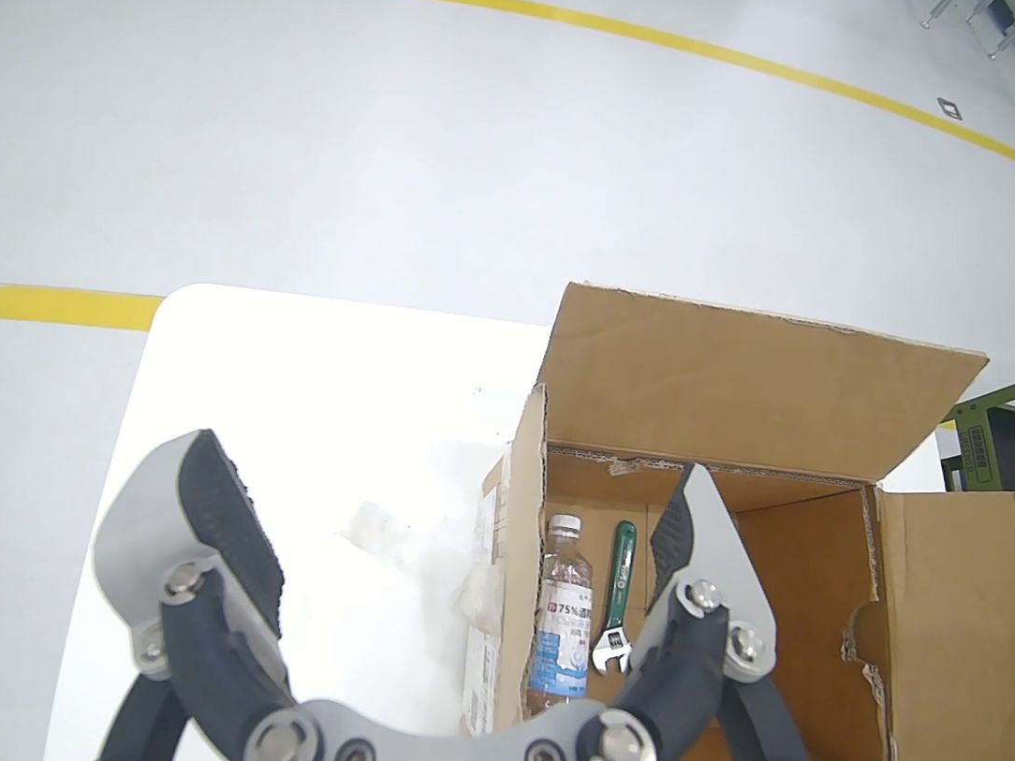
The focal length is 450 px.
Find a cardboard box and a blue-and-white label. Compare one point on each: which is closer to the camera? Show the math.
Cardboard box: at (922, 669), depth ~ 30.6 cm
Blue-and-white label: at (565, 618), depth ~ 39.2 cm
Depths: 30.6 < 39.2
Answer: cardboard box
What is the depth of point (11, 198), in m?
1.142
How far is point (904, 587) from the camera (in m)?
0.325
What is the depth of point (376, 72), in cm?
139.8
